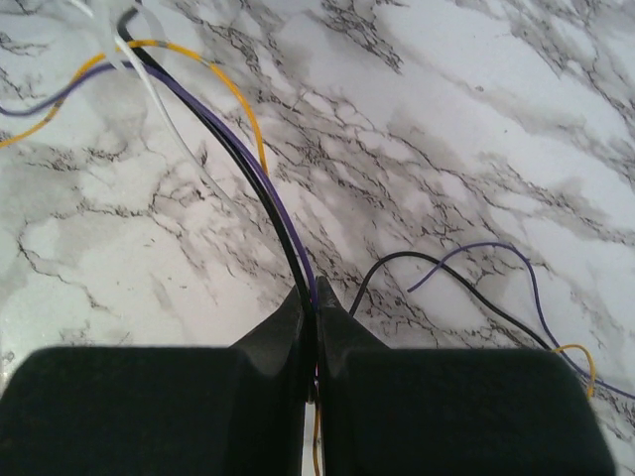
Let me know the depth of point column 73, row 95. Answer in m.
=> 0.208 metres.
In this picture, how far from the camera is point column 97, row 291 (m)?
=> About 0.183 metres.
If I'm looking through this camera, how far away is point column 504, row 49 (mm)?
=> Around 271 millimetres.
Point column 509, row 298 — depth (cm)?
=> It's roughly 21.9 centimetres from the lens.
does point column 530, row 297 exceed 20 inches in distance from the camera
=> No.
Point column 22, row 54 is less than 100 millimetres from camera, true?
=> No.
